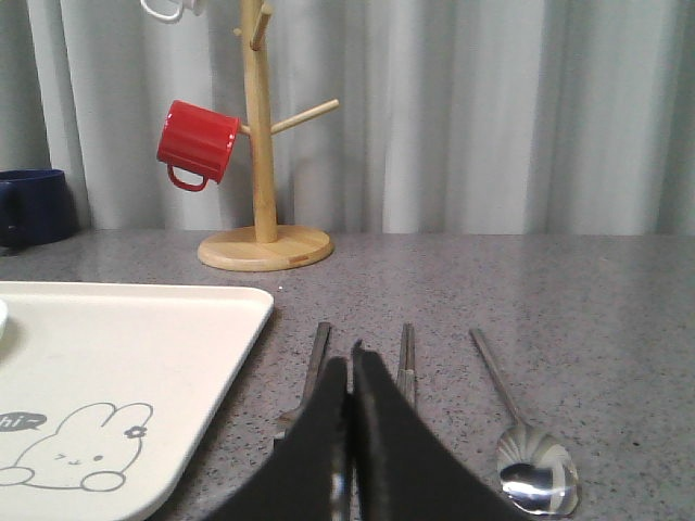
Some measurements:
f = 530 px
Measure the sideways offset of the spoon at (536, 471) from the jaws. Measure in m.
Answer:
right by 0.087
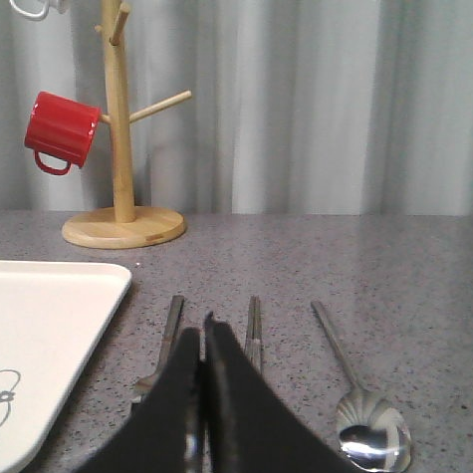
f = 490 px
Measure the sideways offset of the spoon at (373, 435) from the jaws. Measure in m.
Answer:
right by 0.086
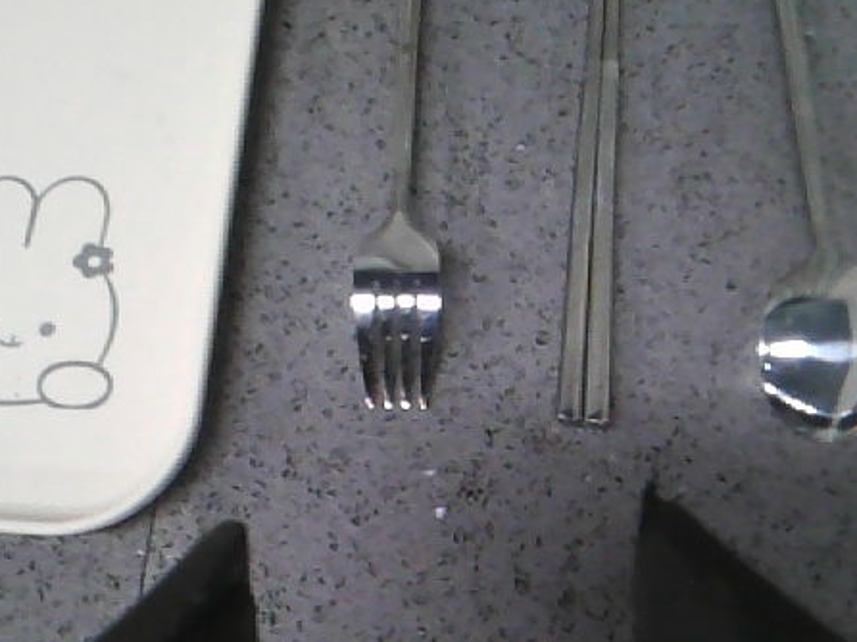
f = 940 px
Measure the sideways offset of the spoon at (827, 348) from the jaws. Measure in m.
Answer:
right by 0.104
